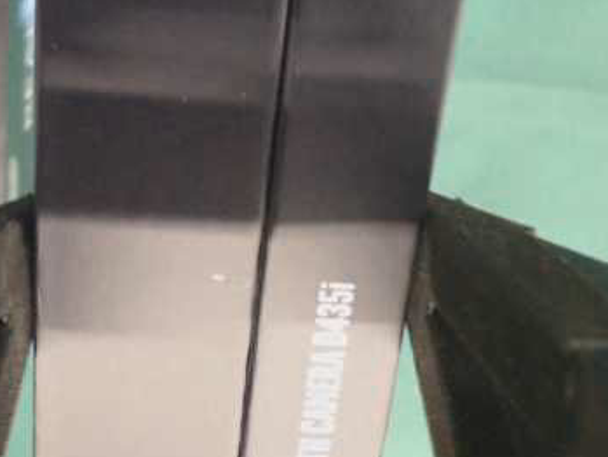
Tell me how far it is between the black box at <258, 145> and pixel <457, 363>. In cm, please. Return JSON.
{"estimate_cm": 3.6}

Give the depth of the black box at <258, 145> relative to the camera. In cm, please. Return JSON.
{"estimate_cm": 14.0}

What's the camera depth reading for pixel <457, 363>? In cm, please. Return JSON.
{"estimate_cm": 13.7}

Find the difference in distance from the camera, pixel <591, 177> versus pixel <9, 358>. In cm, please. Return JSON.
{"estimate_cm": 27.2}

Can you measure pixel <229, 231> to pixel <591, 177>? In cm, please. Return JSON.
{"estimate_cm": 29.4}

